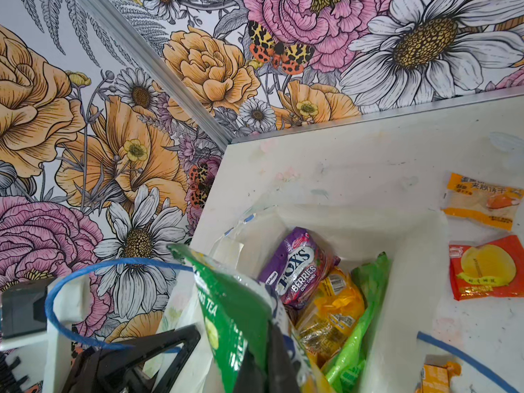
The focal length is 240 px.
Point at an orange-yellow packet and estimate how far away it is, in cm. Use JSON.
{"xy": [477, 200], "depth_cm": 40.0}
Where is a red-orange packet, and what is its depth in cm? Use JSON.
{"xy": [491, 269], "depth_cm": 34.8}
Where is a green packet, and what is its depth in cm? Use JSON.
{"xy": [343, 369], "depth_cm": 28.5}
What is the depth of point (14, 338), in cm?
16.1
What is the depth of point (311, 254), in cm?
38.3
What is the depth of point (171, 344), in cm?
21.7
